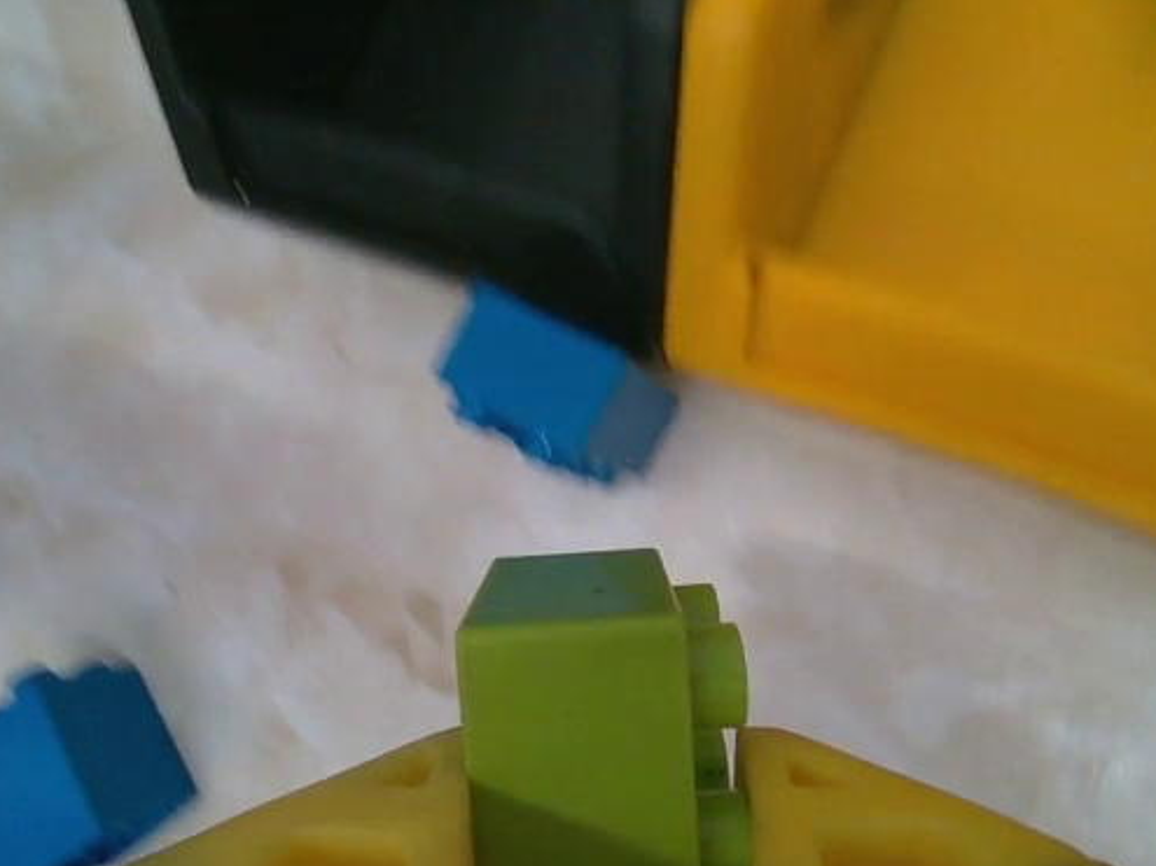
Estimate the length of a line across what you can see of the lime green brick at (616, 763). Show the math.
Actual size ≈ 2.4 cm
Edge pixels: (466, 773), (724, 757)
Size in pixels = √((724 − 466)² + (773 − 757)²) = 258 px
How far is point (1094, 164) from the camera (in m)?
0.18
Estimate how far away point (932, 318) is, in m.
0.14
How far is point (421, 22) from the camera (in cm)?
23.4
